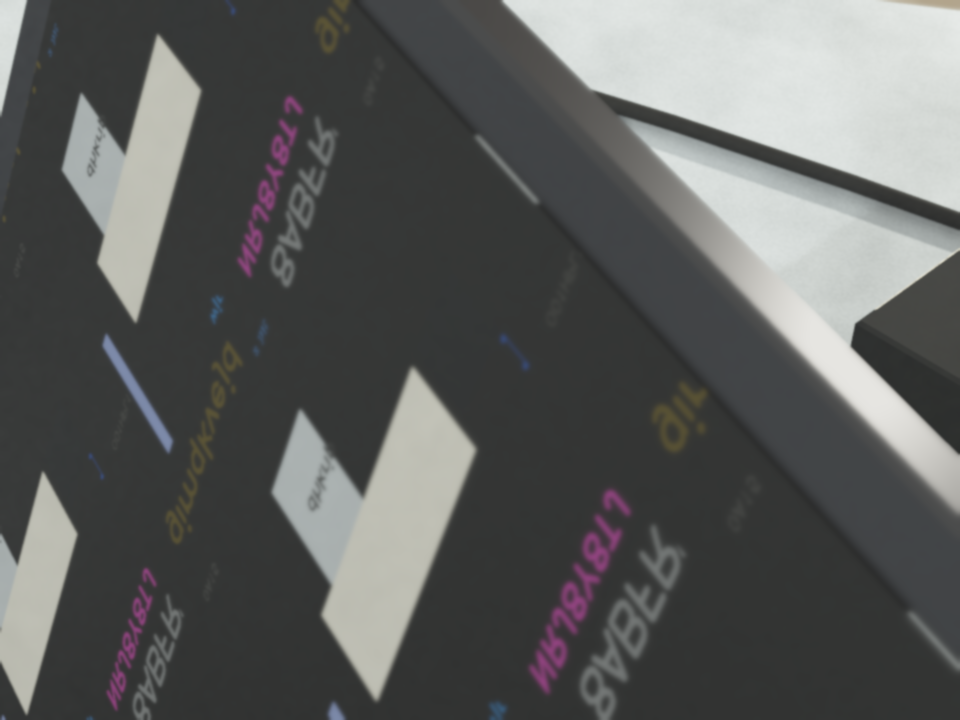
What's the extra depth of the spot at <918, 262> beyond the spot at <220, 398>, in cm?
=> 28.0cm.
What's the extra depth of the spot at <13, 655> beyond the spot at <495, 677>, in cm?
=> 10.7cm.
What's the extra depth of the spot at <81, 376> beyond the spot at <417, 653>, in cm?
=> 7.0cm.
